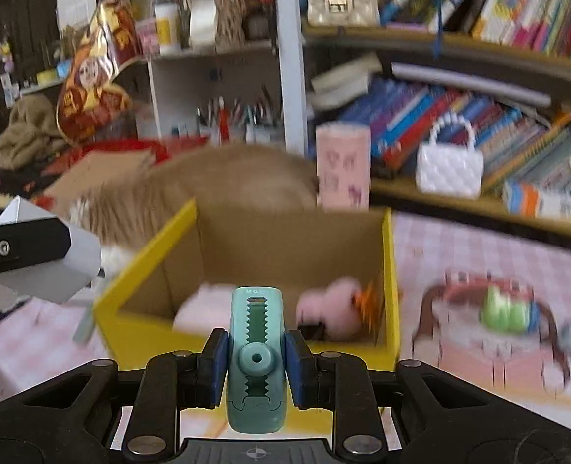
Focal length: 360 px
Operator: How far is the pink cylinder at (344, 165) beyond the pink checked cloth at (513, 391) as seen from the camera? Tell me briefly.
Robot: Estimated 0.251 m.
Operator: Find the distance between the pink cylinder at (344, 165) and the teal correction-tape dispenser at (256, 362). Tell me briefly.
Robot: Roughly 0.471 m.
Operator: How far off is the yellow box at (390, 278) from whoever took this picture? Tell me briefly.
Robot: It's 0.296 m away.
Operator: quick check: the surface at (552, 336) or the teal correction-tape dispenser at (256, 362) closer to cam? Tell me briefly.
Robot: The teal correction-tape dispenser at (256, 362) is nearer the lens.
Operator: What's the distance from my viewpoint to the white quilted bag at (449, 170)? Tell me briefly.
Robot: The camera is 0.605 m from the white quilted bag at (449, 170).
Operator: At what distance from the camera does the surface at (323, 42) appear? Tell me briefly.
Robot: It's about 0.673 m away.
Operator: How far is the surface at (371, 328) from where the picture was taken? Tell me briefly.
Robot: 0.359 m or so.
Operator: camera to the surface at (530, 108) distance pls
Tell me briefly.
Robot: The camera is 0.544 m from the surface at (530, 108).
